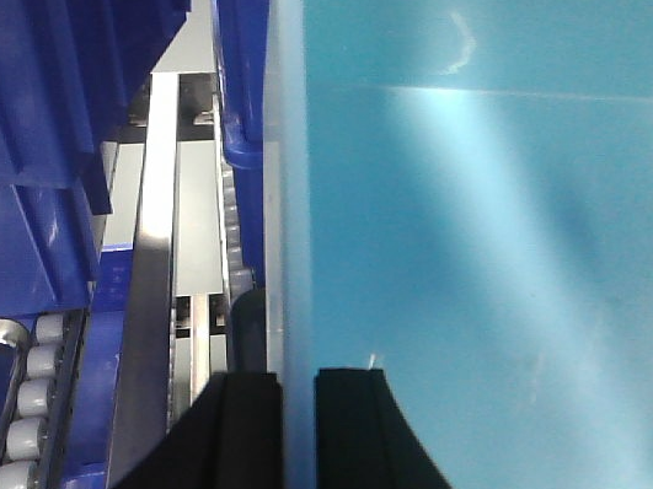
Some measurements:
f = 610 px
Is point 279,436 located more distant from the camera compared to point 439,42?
no
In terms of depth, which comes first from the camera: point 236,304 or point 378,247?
Point 378,247 is the nearer one.
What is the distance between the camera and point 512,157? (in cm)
Estimated at 22.3 centimetres.
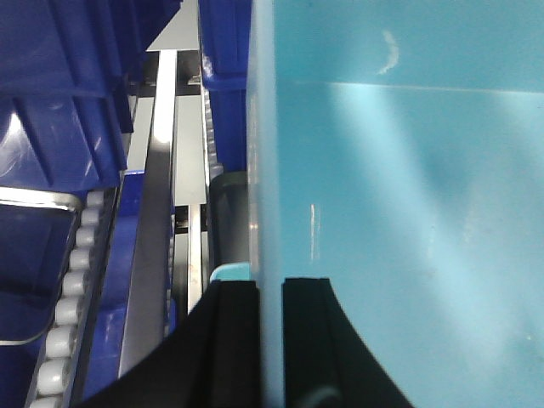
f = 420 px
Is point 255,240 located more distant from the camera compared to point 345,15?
no
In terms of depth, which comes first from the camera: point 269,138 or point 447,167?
Point 269,138 is the nearer one.
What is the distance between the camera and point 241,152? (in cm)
Estimated at 55.5 centimetres.
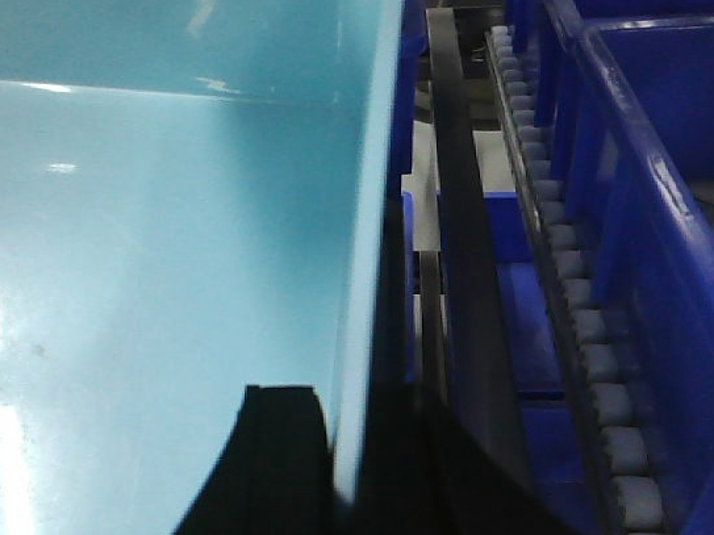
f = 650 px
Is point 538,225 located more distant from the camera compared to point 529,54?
no
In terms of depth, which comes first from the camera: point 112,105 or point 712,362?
Point 112,105 is the nearer one.
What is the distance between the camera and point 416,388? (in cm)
Estimated at 10.8 centimetres.
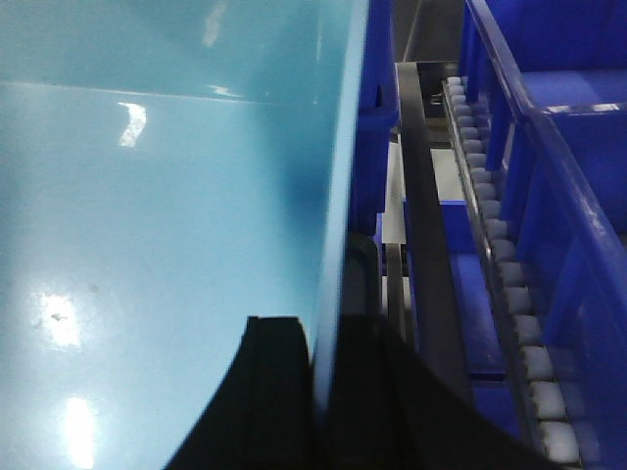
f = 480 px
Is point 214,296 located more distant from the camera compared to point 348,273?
no
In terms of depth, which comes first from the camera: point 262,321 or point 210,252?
Point 262,321 is the nearer one.
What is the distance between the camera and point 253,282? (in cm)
Estimated at 20.3 centimetres.
